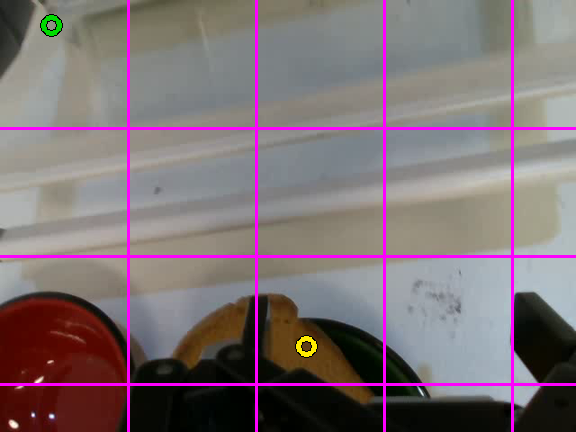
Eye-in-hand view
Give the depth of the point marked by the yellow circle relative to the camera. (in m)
roughly 0.311 metres
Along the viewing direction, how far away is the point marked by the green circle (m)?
roughly 0.537 metres
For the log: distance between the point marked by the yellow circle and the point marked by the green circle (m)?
roughly 0.422 metres
